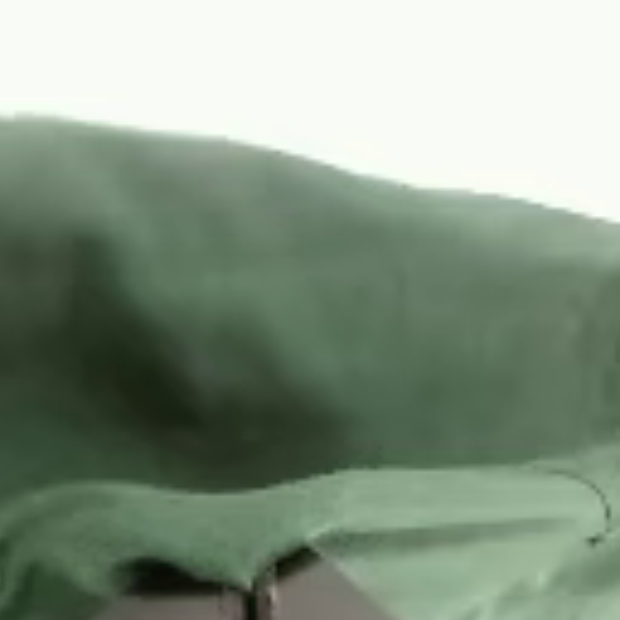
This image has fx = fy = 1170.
point 462,99 range from camera	0.320 m.
point 75,21 range from camera	0.229 m.
point 481,12 range from camera	0.317 m.
point 559,108 range from camera	0.353 m.
point 593,196 range from camera	0.377 m.
point 443,138 range from camera	0.318 m.
point 448,99 camera range	0.315 m.
